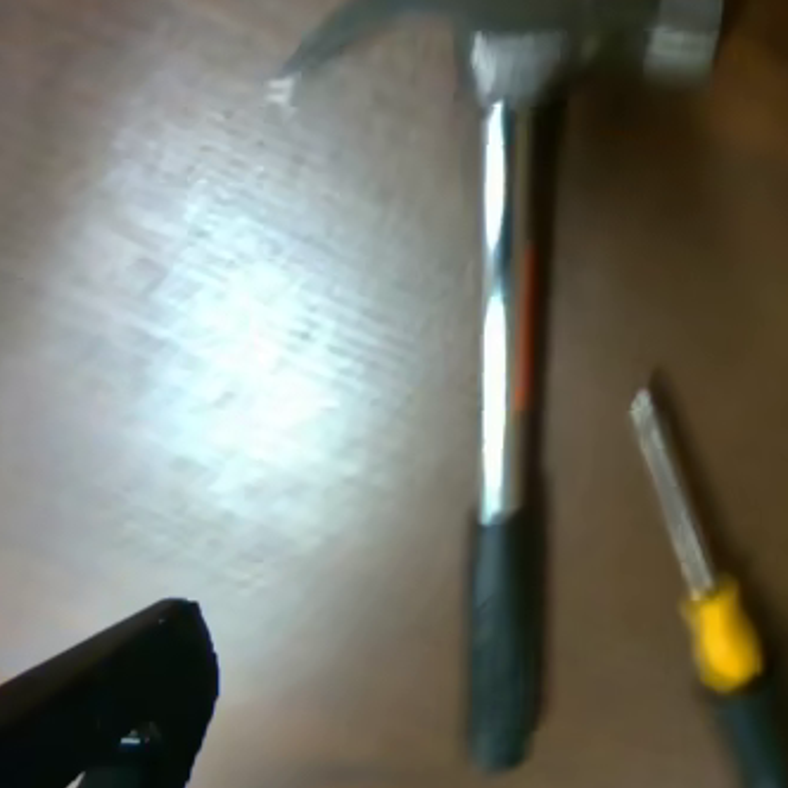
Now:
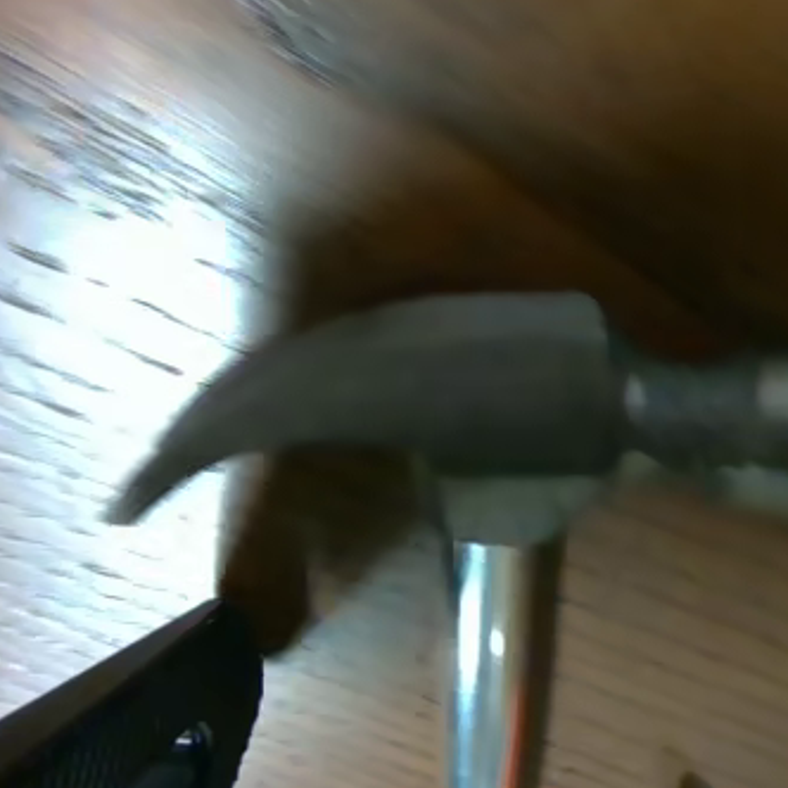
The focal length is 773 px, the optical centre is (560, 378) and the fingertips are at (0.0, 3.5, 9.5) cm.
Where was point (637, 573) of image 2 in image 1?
[612, 190]
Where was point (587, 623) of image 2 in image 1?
[578, 234]
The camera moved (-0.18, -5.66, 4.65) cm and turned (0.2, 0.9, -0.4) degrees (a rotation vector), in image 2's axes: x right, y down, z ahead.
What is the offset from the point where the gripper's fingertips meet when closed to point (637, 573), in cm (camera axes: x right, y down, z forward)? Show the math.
Same point in image 1: (612, 190)
Lens distortion: small
Without the rotation = (612, 190) rotated by (-0.2, -0.9, 0.4) degrees = (601, 193)
Parallax in y = 193 - 573 = -380 px
Pixels from centre = 193 - 378 = -185 px
Depth = (focal length * move down - pixels from centre * move ahead) / parallax = (773 * (-5.66) - (-185) * 4.65) / (-380) = (-4375.18 - (-860.25)) / (-380) = -3514.93 / (-380) = 9.2 cm
Right of the camera = (x - centre x) * depth / focal length = (637 - 560) * 9.2 / 773 = 0.9 cm
Down from the camera = (y - centre y) * depth / focal length = (573 - 378) * 9.2 / 773 = 2.3 cm
Offset = (right, down, depth) - fingertips = (0.9, 2.3, 9.2) - (0.0, 3.5, 9.5) = (0.9, -1.2, -0.3) cm
Would closing now pinch that exact spot? maybe
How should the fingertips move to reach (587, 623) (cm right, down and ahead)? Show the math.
Same point in image 1: (578, 234)
Lens distortion: small
Without the rotation = (578, 234) rotated by (-0.2, -0.9, 0.4) degrees = (567, 237)
Parallax in y = 237 - 623 = -386 px
Pixels from centre = 237 - 378 = -141 px
Depth = (focal length * move down - pixels from centre * move ahead) / parallax = (773 * (-5.66) - (-141) * 4.65) / (-386) = (-4375.18 - (-655.65)) / (-386) = -3719.53 / (-386) = 9.6 cm
Right of the camera = (x - centre x) * depth / focal length = (587 - 560) * 9.6 / 773 = 0.3 cm
Down from the camera = (y - centre y) * depth / focal length = (623 - 378) * 9.6 / 773 = 3.0 cm
Offset = (right, down, depth) - fingertips = (0.3, 3.0, 9.6) - (0.0, 3.5, 9.5) = (0.3, -0.5, 0.1) cm
Would closing now pinch that exact spot? yes
